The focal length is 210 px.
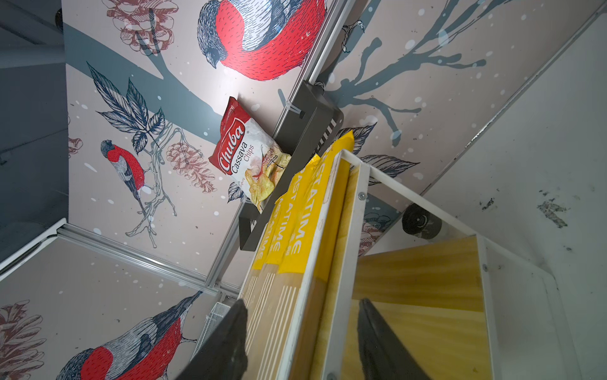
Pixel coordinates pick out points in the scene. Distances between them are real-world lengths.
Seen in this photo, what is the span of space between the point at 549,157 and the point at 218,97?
0.673m

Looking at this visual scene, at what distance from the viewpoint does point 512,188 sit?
0.388 m

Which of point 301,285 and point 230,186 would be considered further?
point 230,186

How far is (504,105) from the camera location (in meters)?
0.485

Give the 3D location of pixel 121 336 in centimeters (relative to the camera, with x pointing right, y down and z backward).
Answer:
(-55.1, 42.6, -64.6)

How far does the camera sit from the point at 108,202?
0.709m

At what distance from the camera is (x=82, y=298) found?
662 millimetres

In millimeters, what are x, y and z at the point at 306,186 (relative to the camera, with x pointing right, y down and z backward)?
(5, 0, -273)

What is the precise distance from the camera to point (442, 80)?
0.481 m

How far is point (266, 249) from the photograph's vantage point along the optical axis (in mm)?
298

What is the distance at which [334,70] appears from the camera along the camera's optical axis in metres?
0.487

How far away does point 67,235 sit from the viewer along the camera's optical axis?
74.0cm

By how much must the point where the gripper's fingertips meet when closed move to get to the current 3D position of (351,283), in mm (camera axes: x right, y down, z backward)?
(38, 18, -67)

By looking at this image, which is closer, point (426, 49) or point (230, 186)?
point (426, 49)

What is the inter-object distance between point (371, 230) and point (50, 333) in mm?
960

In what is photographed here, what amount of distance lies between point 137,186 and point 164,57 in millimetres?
391

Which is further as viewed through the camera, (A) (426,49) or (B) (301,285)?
(A) (426,49)

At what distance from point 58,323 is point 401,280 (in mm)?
917

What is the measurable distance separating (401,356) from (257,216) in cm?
60.7

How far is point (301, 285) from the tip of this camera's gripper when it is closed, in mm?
67

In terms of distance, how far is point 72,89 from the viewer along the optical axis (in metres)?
0.545

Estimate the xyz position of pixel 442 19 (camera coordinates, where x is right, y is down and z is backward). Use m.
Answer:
(0.280, -0.314, -0.426)

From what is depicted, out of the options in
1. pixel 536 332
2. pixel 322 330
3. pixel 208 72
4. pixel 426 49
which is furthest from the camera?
pixel 208 72

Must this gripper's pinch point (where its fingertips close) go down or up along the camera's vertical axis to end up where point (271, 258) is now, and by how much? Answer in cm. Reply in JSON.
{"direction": "down", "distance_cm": 3.1}

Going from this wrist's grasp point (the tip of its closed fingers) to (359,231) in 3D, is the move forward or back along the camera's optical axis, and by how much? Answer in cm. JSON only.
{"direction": "forward", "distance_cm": 8.9}

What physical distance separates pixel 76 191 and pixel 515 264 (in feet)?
3.731

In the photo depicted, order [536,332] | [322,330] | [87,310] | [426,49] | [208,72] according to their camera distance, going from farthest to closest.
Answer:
1. [87,310]
2. [208,72]
3. [426,49]
4. [536,332]
5. [322,330]
